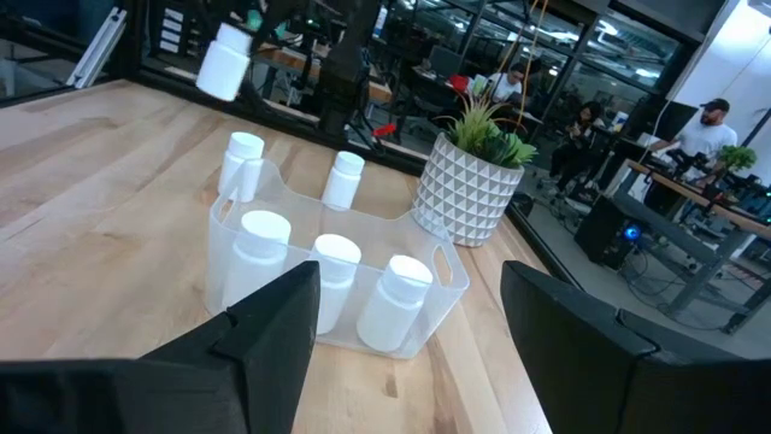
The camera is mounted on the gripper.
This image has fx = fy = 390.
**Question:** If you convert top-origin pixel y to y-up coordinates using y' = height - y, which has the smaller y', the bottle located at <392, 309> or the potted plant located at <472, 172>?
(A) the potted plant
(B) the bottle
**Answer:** B

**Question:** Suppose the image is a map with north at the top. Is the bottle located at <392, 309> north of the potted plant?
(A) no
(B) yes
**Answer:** A

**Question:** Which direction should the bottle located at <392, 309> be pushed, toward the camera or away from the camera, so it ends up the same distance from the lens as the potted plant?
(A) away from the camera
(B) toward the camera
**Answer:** A

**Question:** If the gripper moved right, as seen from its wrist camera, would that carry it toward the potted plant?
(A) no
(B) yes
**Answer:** B

